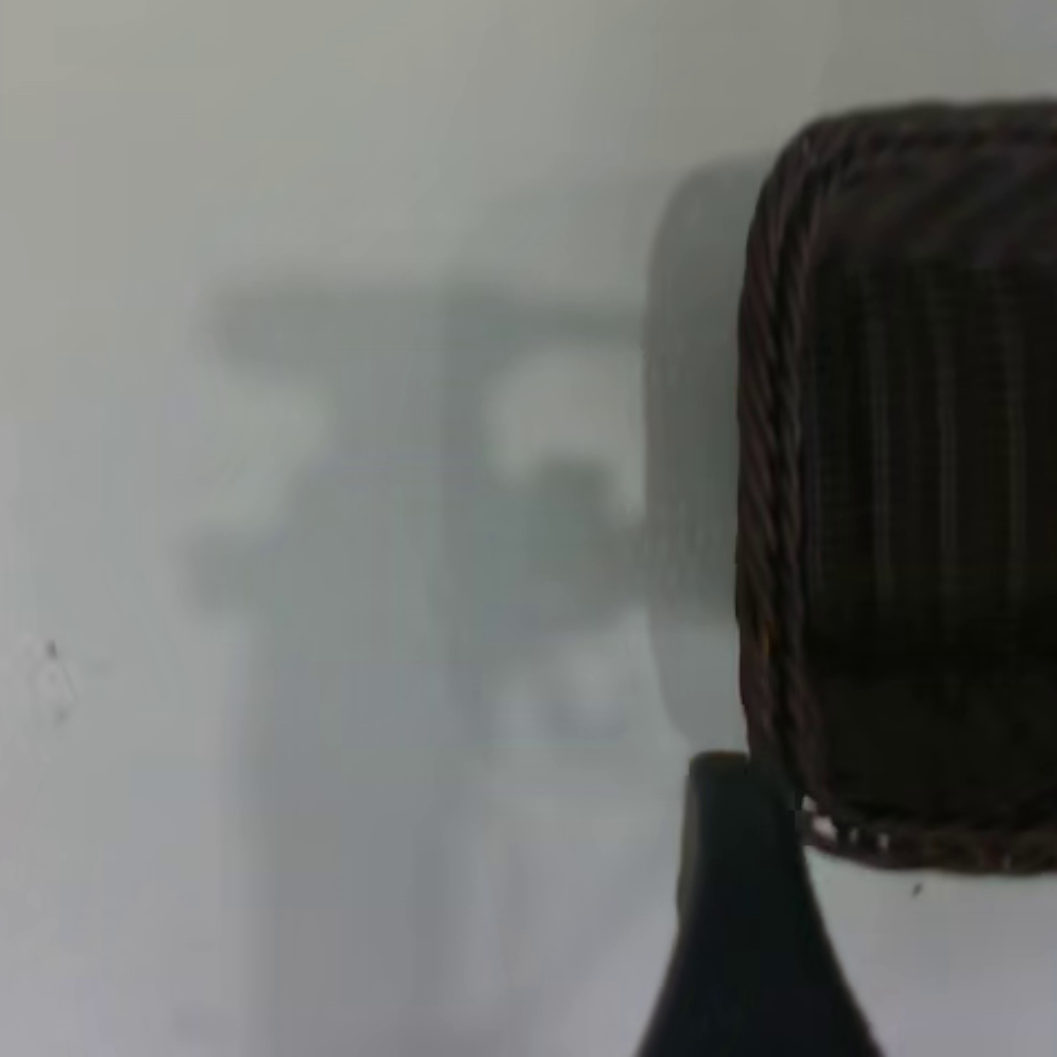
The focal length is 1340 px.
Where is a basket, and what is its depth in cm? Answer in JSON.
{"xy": [963, 441], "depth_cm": 42.4}
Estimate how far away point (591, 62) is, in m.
0.428
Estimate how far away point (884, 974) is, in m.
0.451
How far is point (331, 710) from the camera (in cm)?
43.6
